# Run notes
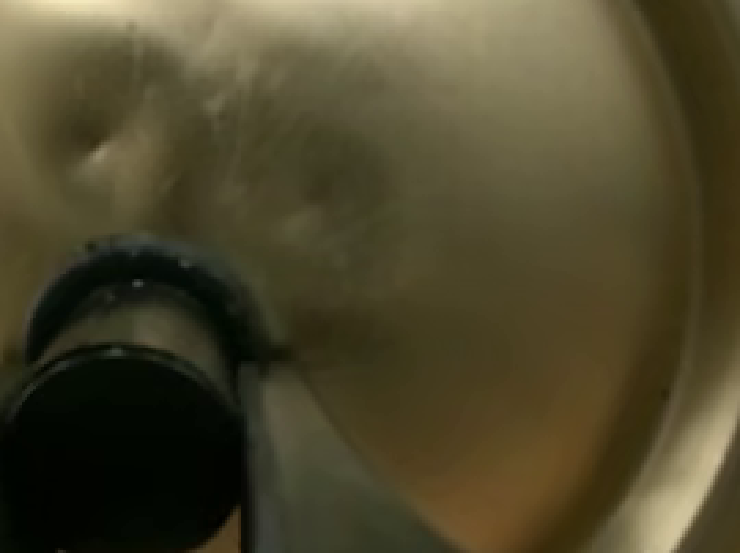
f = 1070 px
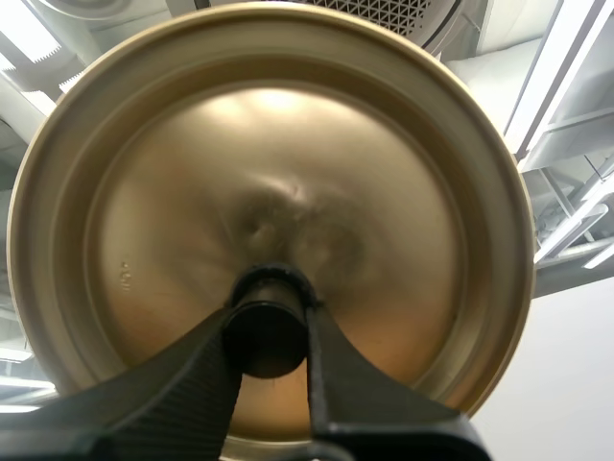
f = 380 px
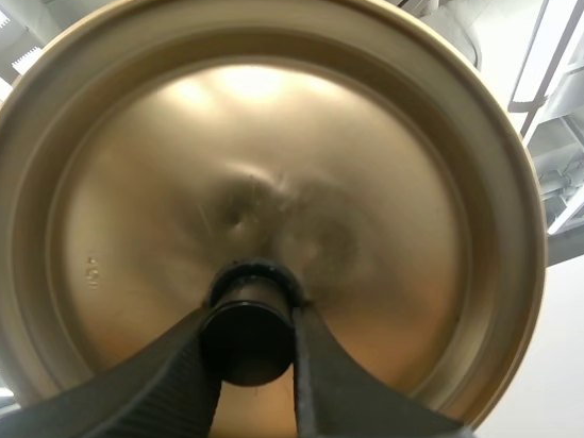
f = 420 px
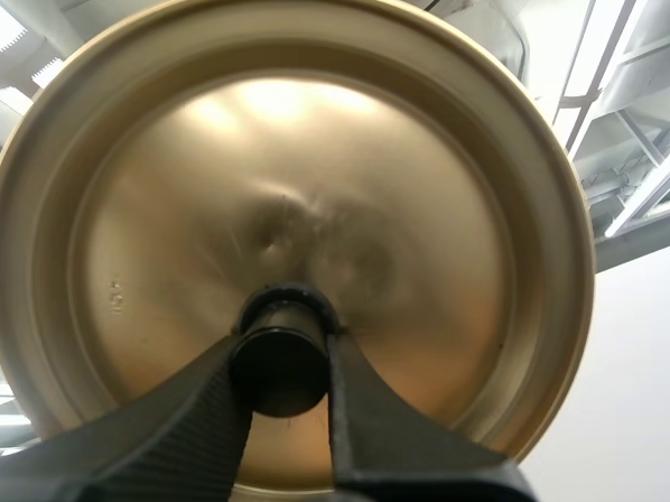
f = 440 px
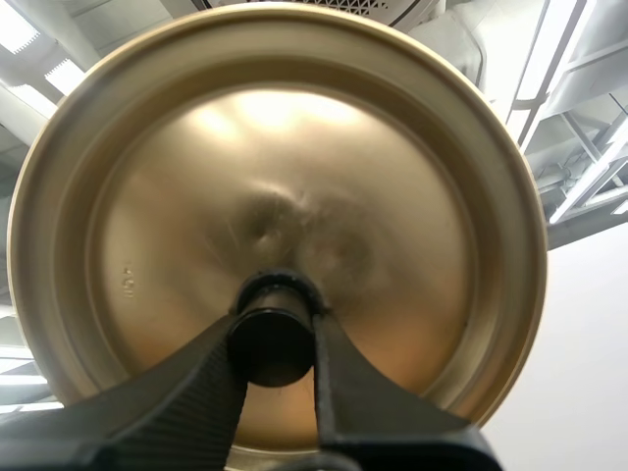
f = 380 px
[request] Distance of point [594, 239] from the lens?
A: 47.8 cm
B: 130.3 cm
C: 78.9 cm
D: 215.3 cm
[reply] A
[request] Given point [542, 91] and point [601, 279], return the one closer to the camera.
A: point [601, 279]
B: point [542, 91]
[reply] A
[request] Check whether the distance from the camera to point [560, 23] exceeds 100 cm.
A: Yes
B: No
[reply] A
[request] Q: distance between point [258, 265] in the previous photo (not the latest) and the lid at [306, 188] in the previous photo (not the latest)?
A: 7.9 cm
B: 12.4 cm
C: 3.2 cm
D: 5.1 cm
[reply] C
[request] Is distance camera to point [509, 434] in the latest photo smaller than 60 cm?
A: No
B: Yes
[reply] B
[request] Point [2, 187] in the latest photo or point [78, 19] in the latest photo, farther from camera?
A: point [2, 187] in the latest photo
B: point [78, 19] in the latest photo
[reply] A
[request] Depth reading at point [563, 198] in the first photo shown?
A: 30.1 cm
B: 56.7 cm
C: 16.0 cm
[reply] C
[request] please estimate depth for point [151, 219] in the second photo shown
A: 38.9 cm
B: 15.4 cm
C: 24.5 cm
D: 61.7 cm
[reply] B
